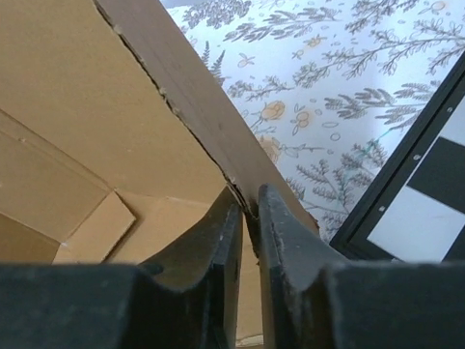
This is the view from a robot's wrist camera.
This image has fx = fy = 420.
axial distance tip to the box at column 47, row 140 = 9 cm.
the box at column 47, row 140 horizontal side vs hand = Left.
